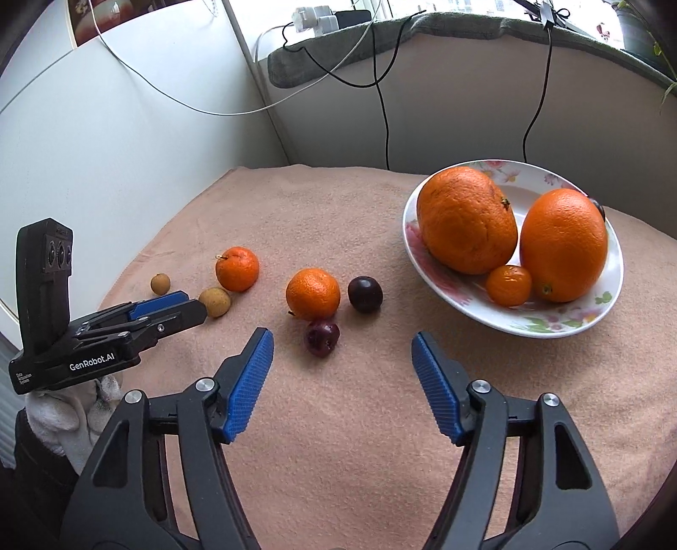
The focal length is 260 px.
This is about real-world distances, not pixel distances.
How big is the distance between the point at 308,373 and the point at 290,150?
0.519m

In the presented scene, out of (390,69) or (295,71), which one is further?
(295,71)

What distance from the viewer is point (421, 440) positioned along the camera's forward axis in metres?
0.110

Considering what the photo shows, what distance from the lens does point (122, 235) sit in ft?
0.989

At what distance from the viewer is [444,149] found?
36.2 cm

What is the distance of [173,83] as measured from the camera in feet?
0.944

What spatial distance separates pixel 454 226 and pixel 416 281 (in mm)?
63

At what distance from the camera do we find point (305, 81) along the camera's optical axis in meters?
0.383

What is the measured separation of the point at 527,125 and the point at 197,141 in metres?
0.534

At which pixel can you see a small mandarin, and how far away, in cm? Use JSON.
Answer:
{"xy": [312, 293], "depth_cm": 16.3}

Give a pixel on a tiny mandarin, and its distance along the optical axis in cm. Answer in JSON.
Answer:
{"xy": [507, 285], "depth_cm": 12.4}

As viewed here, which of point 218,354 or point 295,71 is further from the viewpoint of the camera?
point 295,71

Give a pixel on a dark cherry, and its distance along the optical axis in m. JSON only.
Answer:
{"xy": [321, 337], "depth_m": 0.155}

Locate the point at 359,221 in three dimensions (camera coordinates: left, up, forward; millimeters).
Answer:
(-19, 44, 244)

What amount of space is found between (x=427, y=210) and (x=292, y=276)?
0.127m

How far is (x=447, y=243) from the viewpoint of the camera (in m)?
0.133

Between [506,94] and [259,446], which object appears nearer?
[259,446]

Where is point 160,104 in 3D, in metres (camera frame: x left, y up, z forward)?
(0.295, 0.267, 0.287)

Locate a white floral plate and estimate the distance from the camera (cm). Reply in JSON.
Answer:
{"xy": [550, 326], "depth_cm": 10.2}

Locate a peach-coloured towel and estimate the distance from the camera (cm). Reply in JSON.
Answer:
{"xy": [338, 423], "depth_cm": 12.9}

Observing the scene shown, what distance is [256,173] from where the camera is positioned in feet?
1.316

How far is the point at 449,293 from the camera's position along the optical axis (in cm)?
13.4
